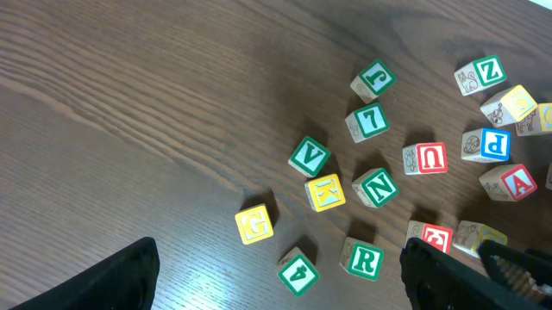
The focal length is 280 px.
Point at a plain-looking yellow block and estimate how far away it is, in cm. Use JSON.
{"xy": [254, 223], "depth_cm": 26.4}
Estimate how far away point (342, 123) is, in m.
0.310
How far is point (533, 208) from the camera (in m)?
0.307
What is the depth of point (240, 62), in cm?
31.3
